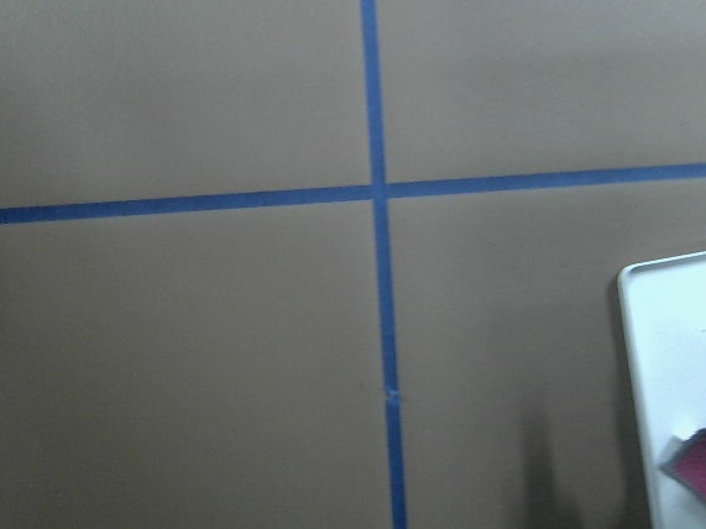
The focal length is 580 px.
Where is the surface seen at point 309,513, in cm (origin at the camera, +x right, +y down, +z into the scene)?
(-2.8, 16.3, 37.8)

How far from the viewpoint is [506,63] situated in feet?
1.216

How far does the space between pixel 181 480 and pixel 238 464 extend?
3.8 centimetres

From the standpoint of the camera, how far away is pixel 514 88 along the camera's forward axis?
0.371 meters

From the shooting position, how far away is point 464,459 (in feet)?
1.246

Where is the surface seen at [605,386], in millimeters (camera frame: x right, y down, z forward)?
(168, 81, 381)

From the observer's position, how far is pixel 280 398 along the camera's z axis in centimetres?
37.5

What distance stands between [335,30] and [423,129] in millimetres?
84

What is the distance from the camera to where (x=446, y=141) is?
0.372 meters

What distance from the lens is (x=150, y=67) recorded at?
36.5 centimetres

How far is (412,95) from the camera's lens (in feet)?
1.214

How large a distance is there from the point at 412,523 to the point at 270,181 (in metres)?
0.243

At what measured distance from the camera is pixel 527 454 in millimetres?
381

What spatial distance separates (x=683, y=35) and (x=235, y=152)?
0.304 meters

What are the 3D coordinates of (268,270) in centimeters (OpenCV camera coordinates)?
(-5.4, 0.4, 37.2)

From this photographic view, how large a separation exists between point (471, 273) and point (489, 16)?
0.549 ft

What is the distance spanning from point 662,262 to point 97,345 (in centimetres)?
37.2

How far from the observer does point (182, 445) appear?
14.73 inches
